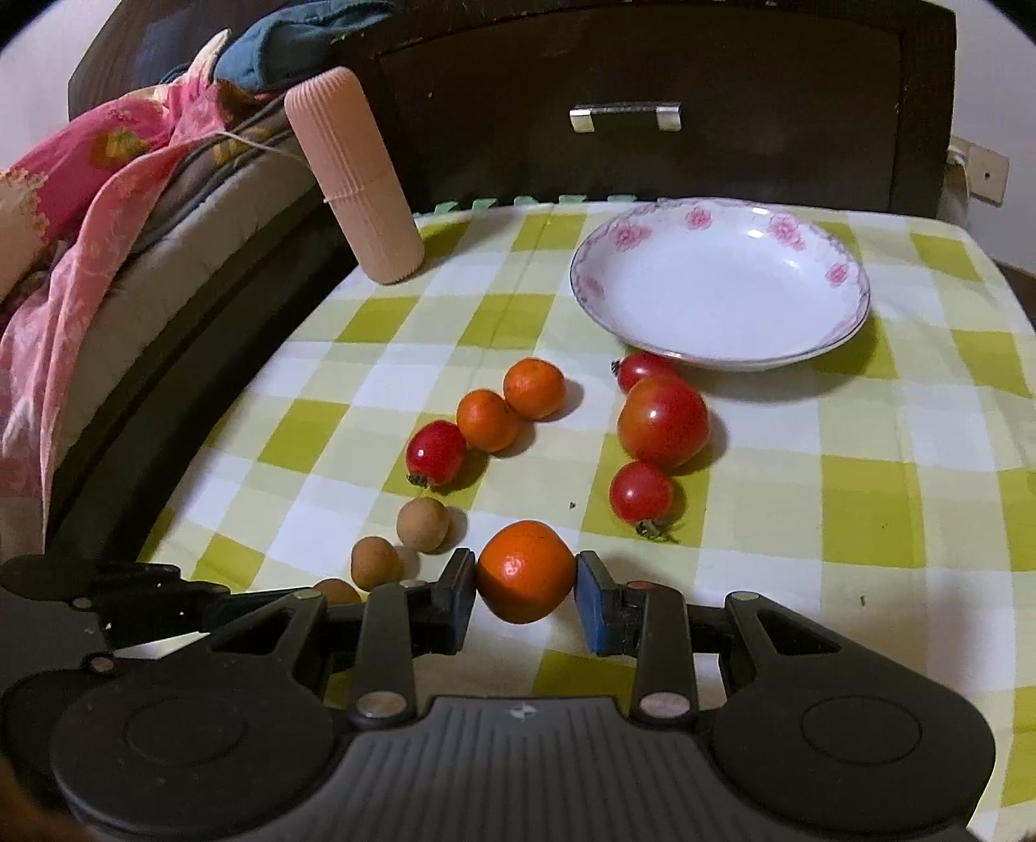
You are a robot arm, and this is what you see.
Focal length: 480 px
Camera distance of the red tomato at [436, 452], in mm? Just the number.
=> 236
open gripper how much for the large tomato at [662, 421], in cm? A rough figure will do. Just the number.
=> 4
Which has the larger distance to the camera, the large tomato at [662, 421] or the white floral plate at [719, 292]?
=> white floral plate
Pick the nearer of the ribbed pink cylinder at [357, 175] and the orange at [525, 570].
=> orange
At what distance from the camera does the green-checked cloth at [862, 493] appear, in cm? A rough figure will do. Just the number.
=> 19
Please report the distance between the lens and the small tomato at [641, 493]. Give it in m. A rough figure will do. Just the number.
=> 0.20
